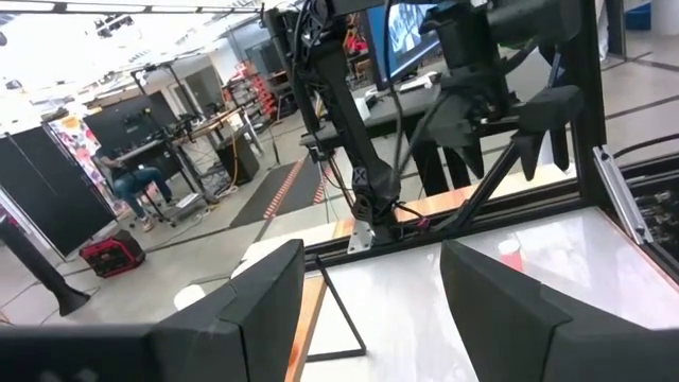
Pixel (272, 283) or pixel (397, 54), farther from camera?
Pixel (397, 54).
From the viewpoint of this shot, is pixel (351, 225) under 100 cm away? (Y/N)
Y.
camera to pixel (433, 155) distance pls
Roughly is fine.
Roughly 104 cm.
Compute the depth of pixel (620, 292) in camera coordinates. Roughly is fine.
Roughly 43 cm.
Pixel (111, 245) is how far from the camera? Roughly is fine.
Roughly 335 cm.
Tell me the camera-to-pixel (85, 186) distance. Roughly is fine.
Roughly 421 cm.
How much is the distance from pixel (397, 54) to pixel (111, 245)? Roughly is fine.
Roughly 352 cm.
